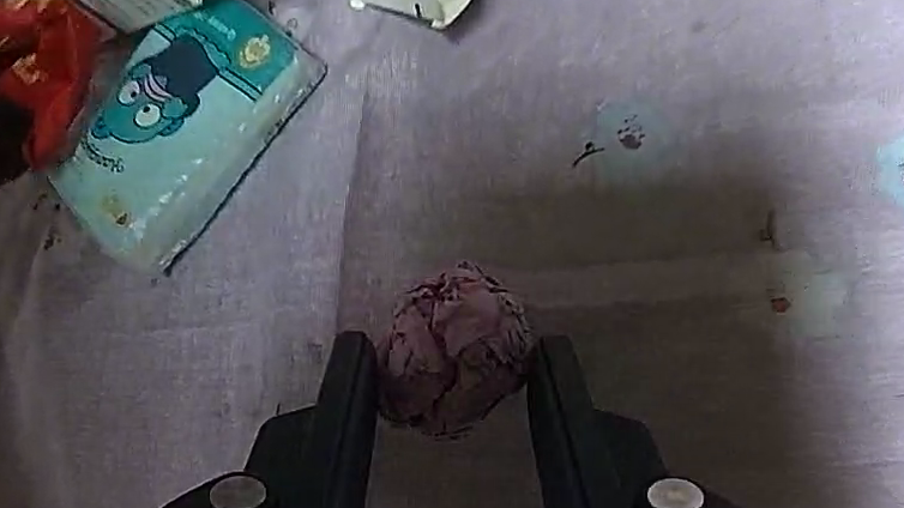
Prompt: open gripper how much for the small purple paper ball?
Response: 2.3 cm

